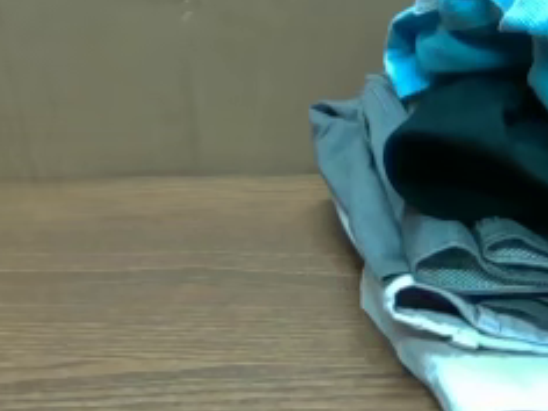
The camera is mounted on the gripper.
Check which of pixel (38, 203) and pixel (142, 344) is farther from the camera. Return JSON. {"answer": "pixel (38, 203)"}
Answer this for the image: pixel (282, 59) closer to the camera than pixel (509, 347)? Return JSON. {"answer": false}
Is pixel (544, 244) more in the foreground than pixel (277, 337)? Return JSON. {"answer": true}
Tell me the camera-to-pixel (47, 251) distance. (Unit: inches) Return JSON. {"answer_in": 21.0}
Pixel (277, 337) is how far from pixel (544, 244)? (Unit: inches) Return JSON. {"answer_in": 6.2}
